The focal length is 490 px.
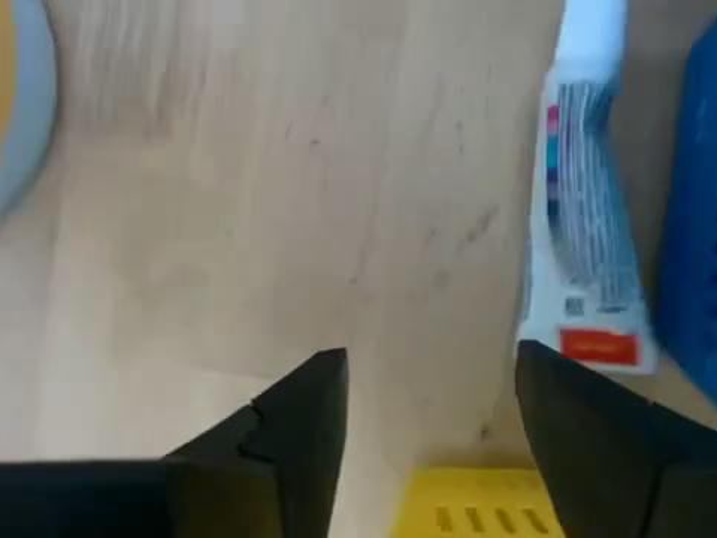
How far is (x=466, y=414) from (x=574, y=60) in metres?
0.102

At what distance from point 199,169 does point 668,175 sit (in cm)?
13.6

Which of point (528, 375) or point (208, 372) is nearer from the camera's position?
point (528, 375)

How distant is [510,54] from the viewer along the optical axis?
5.28 inches

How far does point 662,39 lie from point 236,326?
147mm

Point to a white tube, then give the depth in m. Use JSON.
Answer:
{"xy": [583, 224], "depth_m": 0.121}

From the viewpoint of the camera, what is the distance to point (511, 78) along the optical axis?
5.31 inches

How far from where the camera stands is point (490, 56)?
0.135 meters

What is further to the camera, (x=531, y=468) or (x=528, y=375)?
(x=531, y=468)

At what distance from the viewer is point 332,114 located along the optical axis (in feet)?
0.458

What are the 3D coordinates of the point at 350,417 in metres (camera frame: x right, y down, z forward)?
(-0.002, 0.045, 0.147)

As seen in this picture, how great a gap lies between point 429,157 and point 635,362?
78 mm

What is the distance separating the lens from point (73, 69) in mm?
144

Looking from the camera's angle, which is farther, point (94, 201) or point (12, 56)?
point (94, 201)

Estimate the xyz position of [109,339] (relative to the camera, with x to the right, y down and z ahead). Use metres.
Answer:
(-0.075, 0.022, 0.150)

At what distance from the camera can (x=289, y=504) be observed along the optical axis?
2.51 inches

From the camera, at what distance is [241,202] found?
144 millimetres

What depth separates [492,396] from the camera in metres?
0.143
